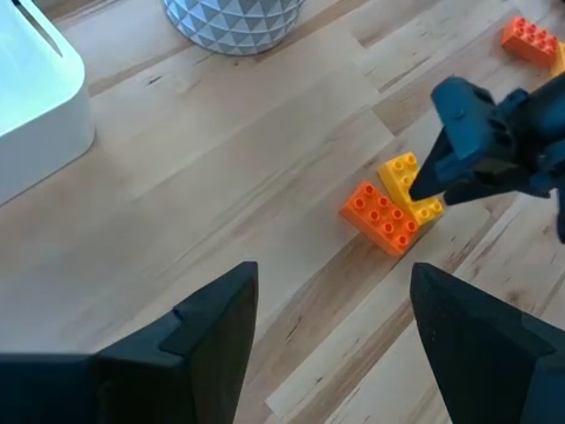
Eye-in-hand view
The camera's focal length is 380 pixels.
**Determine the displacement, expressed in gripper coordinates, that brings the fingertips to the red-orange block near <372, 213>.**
Right by 45 millimeters; down by 54 millimeters; forward by 208 millimeters.

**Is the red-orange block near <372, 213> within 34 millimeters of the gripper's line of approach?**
No.

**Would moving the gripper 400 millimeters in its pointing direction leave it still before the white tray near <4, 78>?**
No.

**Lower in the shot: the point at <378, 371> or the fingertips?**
The point at <378, 371>.

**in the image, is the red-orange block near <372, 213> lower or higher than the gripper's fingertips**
Higher.

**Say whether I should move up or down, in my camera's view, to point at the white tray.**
up

